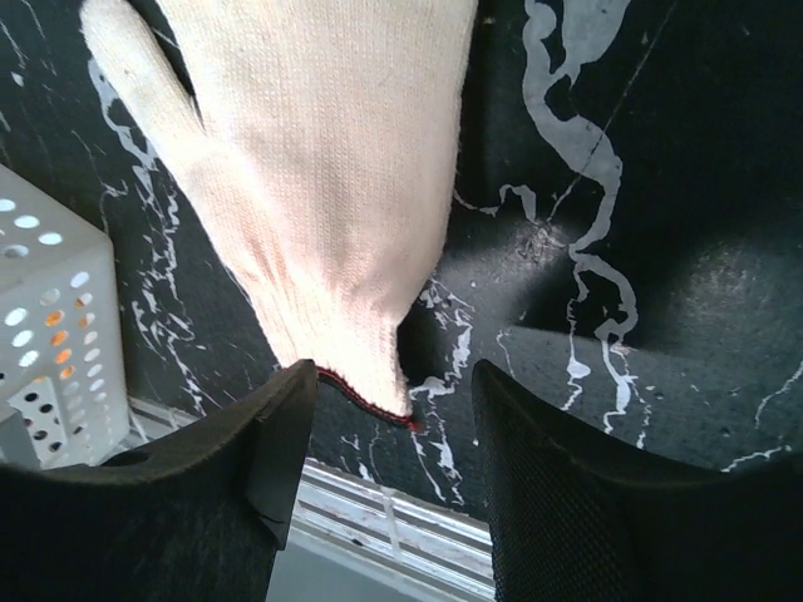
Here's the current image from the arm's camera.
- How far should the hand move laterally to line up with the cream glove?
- The lateral move that lines the hand up with the cream glove is 2.5 cm left.
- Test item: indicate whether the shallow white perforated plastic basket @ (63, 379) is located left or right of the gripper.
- Relative to the gripper, the shallow white perforated plastic basket is on the left.
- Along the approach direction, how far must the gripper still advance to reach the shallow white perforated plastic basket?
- Counting only the direction the gripper points, the shallow white perforated plastic basket is ahead of the jaw tips by 5.6 cm.
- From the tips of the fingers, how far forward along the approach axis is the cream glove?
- In the pointing direction, the distance still to close between the jaws and the cream glove is 5.0 cm.
